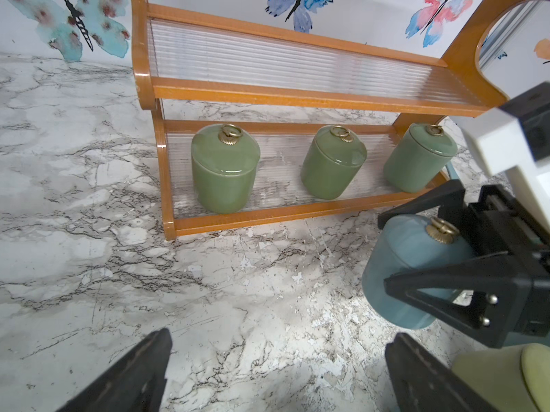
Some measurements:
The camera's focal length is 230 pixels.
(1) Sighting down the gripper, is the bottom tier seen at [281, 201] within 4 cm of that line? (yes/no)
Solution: no
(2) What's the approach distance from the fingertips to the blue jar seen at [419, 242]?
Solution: 9.4 cm
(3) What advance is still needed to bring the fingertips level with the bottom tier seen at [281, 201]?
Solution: 25.7 cm
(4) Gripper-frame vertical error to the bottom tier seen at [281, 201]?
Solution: 6.0 cm down
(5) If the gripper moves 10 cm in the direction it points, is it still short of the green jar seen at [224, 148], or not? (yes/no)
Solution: yes
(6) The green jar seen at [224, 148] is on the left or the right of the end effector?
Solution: left
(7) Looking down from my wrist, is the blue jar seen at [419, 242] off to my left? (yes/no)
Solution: no
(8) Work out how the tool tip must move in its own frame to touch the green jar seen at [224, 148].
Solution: 5.5 cm left, then 3.3 cm up, then 18.0 cm forward
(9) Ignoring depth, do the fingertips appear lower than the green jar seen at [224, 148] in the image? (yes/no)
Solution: yes
